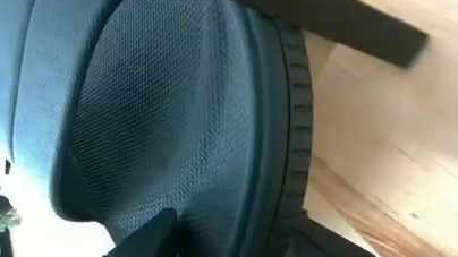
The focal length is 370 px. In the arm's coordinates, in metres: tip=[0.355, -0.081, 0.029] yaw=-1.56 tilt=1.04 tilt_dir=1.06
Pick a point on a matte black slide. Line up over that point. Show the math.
Matte black slide: at (167, 128)
Going straight down, the gripper lands at: (235, 228)
Offset right in the picture ≈ -0.005 m
Offset up in the picture ≈ 0.029 m
Picture right, in the arm's axes = (cos(yaw), sin(yaw)) = (cos(-1.56), sin(-1.56)) = (0.011, -1.000)
Picture up, in the arm's axes = (-sin(yaw), cos(yaw)) = (1.000, 0.011)
Move = offset right × picture right + offset up × picture up = -0.005 × (0.011, -1.000) + 0.029 × (1.000, 0.011) = (0.029, 0.005) m
Target = tip + move = (0.355, -0.081) + (0.029, 0.005) = (0.384, -0.076) m
Length of the move = √(0.029² + 0.005²) = 0.029 m
Lined up to begin with (within 0.02 m)? 0.029 ≥ 0.02, so no
